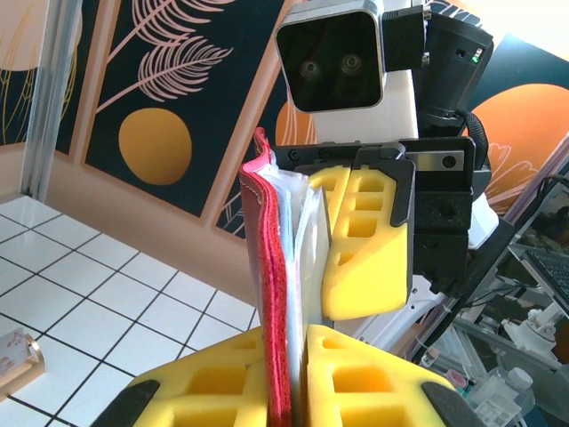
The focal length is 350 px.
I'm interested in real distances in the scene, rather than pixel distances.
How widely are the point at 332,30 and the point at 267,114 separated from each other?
2.027 ft

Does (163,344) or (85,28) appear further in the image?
(85,28)

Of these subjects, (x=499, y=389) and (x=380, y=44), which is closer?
(x=380, y=44)

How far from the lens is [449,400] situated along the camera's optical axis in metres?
0.058

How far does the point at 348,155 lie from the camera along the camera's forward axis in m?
0.172

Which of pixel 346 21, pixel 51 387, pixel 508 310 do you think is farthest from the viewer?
pixel 508 310

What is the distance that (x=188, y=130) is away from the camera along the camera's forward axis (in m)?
0.777

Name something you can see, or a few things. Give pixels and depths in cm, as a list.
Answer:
- copper-coloured block (18,360): 46.8 cm

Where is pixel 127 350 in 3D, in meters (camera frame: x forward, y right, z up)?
(0.583, -0.259, -0.225)

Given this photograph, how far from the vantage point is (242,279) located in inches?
34.66

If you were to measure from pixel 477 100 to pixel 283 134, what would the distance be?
386mm

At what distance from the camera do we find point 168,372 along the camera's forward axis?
0.067 m

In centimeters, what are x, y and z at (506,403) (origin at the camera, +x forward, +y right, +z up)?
(74.2, 47.6, -40.0)

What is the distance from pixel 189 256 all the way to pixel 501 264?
72.3 cm

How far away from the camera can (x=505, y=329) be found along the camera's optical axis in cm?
127.1

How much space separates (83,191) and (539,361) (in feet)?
4.945

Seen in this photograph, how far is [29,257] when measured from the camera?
66.1 centimetres

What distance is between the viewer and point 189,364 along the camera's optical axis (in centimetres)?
7.0
